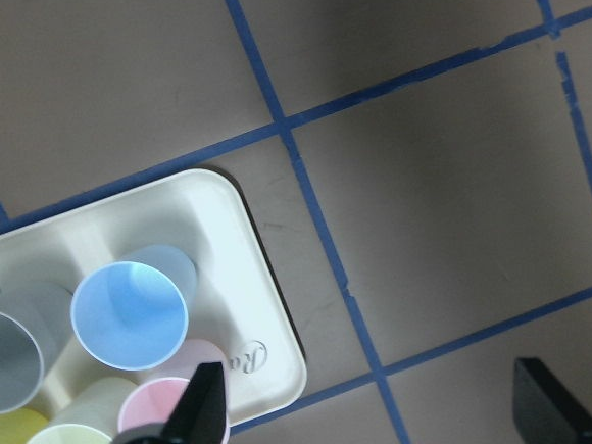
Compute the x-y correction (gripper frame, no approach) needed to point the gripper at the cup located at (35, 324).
left: 22.1 cm, down: 4.9 cm
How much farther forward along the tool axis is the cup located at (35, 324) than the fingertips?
16.6 cm
